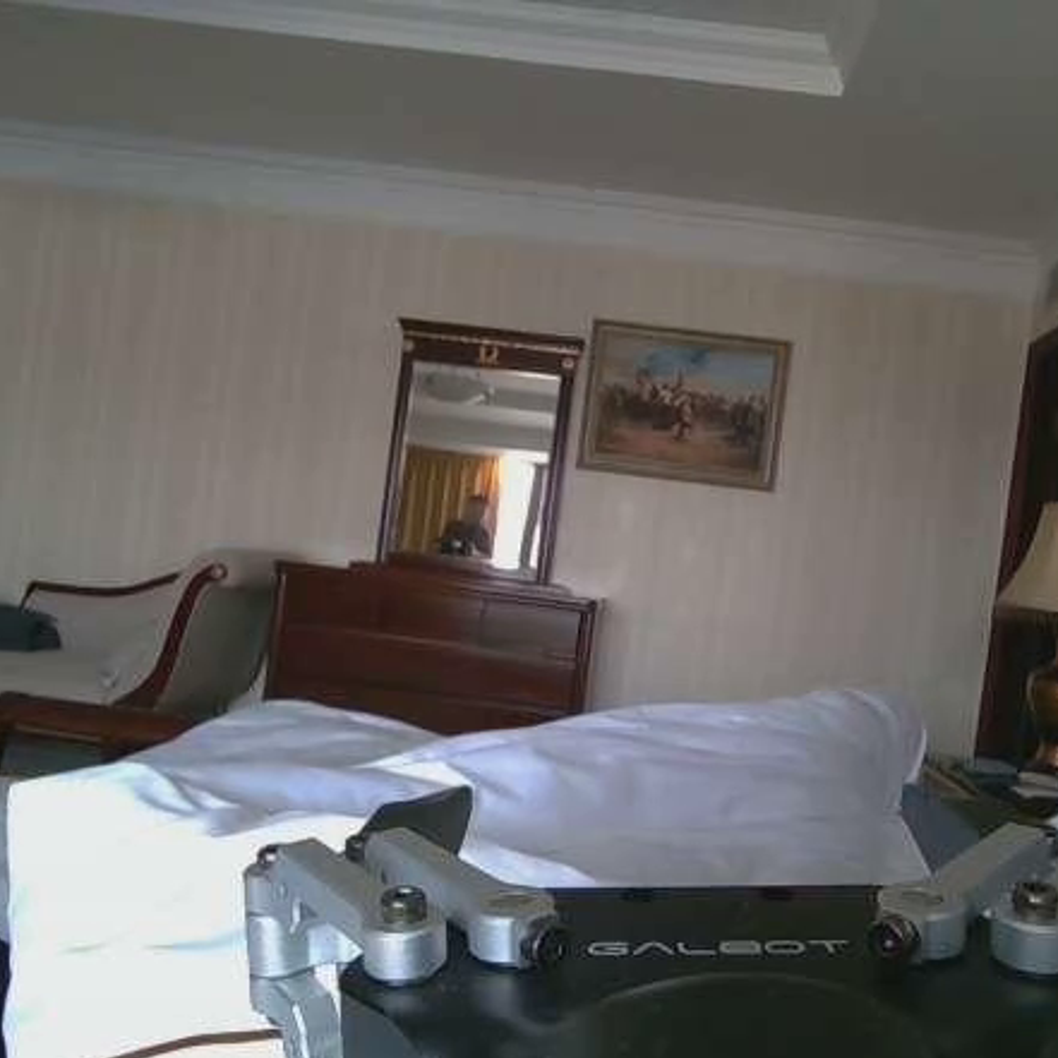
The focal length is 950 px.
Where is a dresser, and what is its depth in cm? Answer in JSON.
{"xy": [437, 648], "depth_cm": 326.3}
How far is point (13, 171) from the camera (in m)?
3.734
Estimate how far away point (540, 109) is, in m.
3.052
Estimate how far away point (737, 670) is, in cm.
368.6
